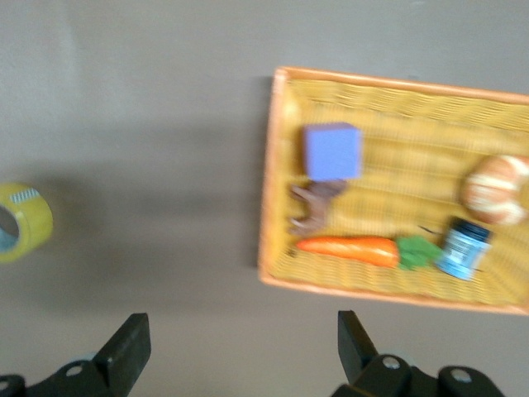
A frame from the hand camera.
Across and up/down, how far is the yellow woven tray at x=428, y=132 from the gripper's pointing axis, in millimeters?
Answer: Move the gripper 236 millimetres right and 119 millimetres up.
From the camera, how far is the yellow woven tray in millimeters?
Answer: Somewhere near 436 millimetres.
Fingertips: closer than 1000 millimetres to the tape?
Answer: yes
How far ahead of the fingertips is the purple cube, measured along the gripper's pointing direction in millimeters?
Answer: 231 millimetres in the pointing direction.
